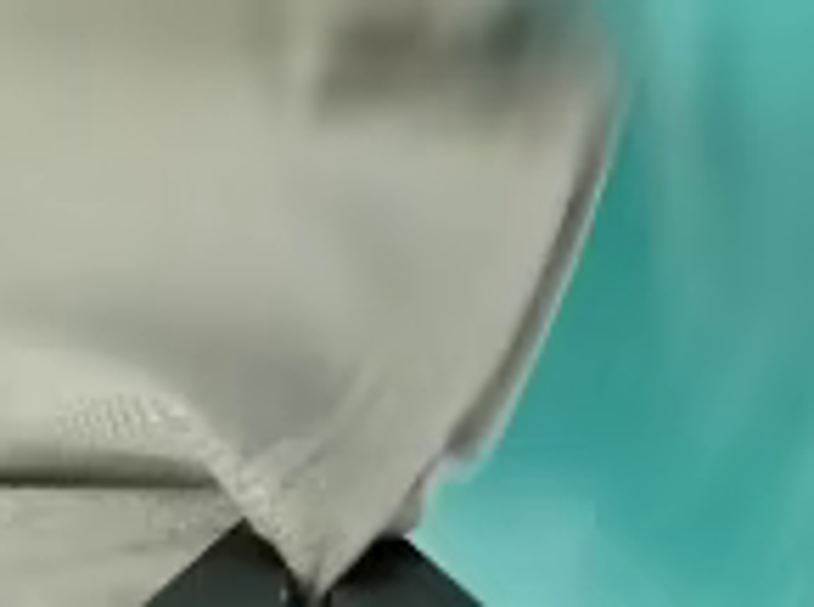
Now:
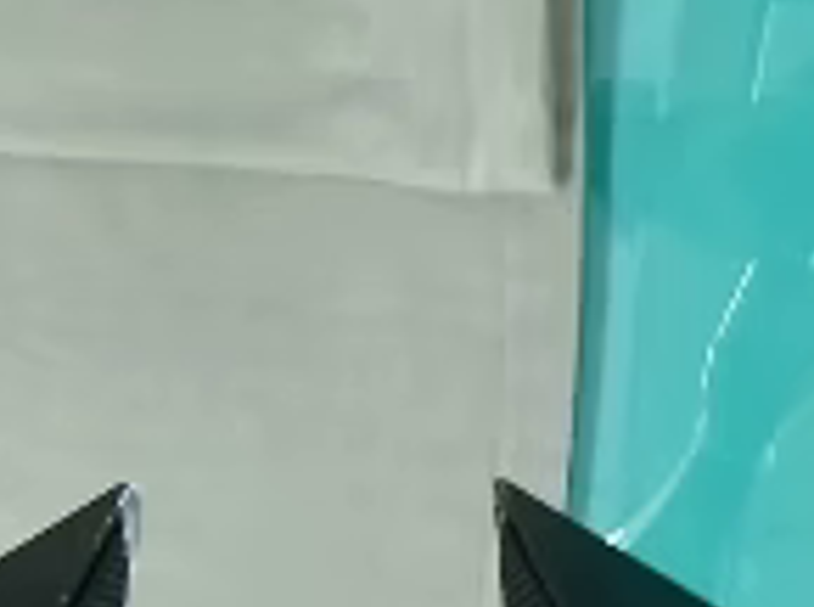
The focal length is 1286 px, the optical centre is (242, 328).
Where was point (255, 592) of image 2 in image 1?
hidden
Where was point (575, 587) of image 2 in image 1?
on the gripper
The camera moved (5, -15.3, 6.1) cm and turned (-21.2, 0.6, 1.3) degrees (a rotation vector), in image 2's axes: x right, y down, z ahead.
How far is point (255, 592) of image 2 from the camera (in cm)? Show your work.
In image 1: hidden, so can't triangulate
Depth ≈ 36.8 cm
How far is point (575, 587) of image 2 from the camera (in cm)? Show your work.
In image 1: it moves with the camera, so can't triangulate
Depth ≈ 14.4 cm
